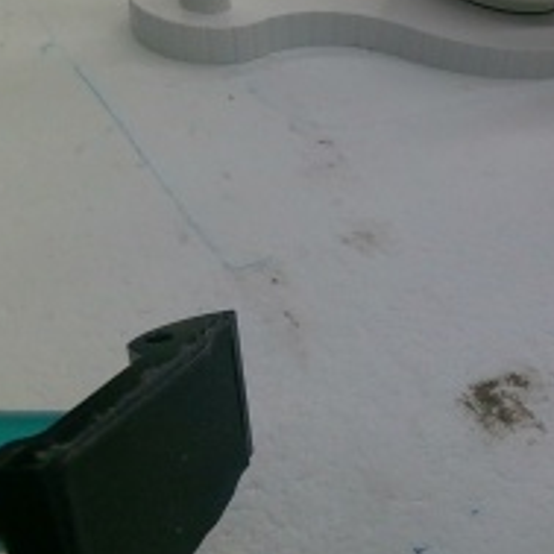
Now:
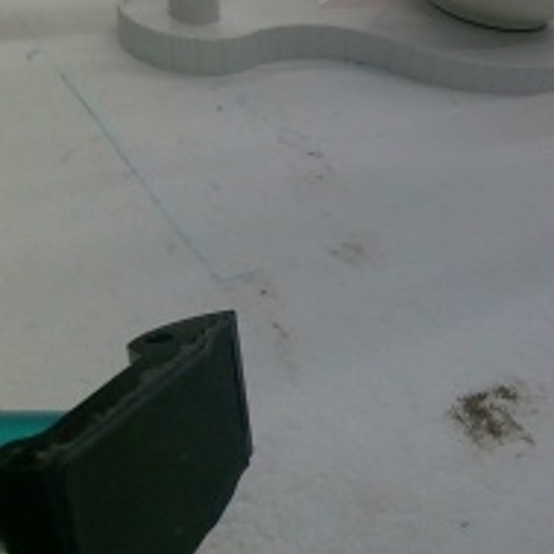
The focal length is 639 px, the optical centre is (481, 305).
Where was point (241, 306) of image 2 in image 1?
[252, 296]
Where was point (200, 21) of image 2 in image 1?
[211, 10]
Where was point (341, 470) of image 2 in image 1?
[352, 457]
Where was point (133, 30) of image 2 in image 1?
[145, 21]
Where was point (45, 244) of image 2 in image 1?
[60, 235]
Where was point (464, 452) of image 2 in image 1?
[475, 440]
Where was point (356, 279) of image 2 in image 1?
[367, 267]
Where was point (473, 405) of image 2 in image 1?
[484, 393]
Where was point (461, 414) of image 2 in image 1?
[472, 402]
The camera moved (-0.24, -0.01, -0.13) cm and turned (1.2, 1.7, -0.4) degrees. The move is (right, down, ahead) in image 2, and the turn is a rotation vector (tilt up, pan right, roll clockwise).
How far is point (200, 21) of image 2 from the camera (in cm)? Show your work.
Same point in image 1: (211, 10)
Lens distortion: small
Corrected for the turn = (211, 10) rotated by (-1.2, -1.7, 0.4) degrees = (193, 20)
Shift in x = 193 - 200 = -7 px, too small to triangulate
Depth by eye ≈ 26.5 cm
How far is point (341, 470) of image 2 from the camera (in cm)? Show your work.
Same point in image 1: (352, 457)
Lens distortion: small
Corrected for the turn = (352, 457) rotated by (-1.2, -1.7, 0.4) degrees = (330, 471)
Shift in x = 330 - 341 = -11 px
Pixels from centre = 330 - 481 = -151 px
Depth = (focal length · move right - pixels from centre · move ahead) / shift = (639 · (-0.24) - (-151) · (-0.13)) / (-11) = (-153.36 - 19.63) / (-11) = -172.99 / (-11) = 15.7 cm
